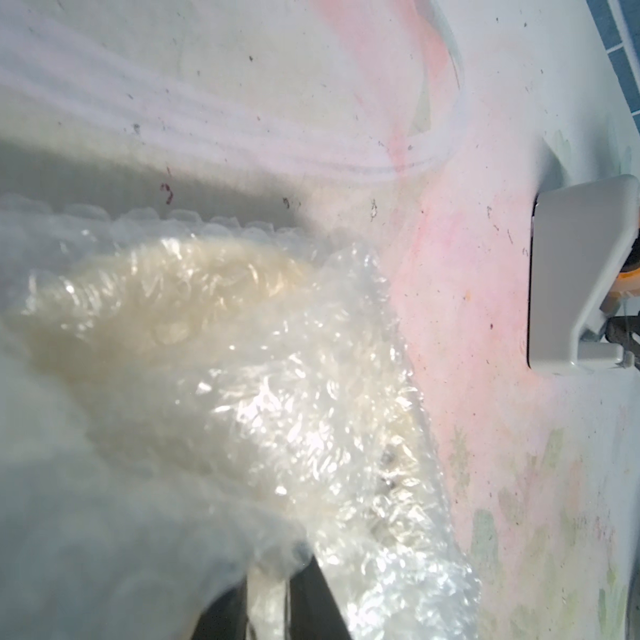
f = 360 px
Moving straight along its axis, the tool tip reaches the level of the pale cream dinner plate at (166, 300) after 2.6 centimeters.
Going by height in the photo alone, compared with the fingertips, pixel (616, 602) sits lower.
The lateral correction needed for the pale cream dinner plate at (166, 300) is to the left.
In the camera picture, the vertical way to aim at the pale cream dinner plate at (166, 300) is up.
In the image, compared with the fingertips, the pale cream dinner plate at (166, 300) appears higher.
